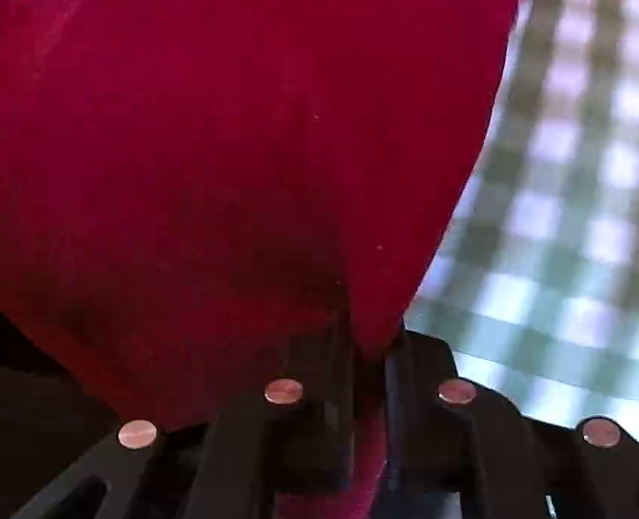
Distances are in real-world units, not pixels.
the spot at (487, 299) to the spot at (447, 459) straight line:
0.091 m
less depth (the spot at (523, 334) vs the spot at (447, 459)):
The spot at (447, 459)
depth reading for the spot at (256, 6):
0.171 m
